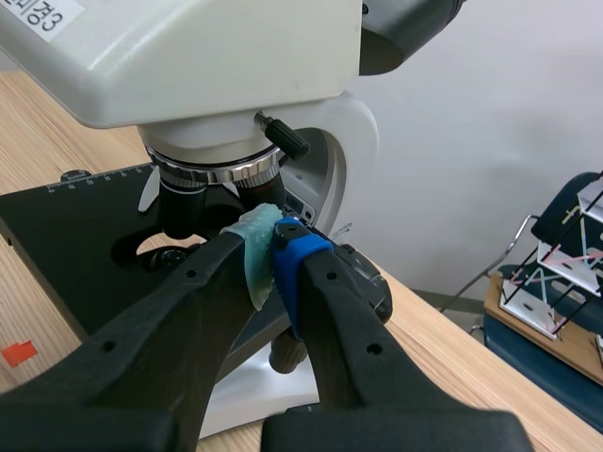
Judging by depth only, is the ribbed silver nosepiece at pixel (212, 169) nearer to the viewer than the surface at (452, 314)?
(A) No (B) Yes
(B) Yes
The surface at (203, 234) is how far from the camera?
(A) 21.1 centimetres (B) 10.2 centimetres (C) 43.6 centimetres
(A) 21.1 centimetres
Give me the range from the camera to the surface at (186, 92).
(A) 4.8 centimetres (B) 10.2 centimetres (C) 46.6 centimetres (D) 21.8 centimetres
(B) 10.2 centimetres
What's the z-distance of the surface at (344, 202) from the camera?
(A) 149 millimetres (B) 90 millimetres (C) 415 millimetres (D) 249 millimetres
(D) 249 millimetres
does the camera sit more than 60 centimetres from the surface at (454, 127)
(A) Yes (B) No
(A) Yes
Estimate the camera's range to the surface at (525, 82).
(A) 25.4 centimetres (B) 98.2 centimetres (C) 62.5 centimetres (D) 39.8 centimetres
(B) 98.2 centimetres
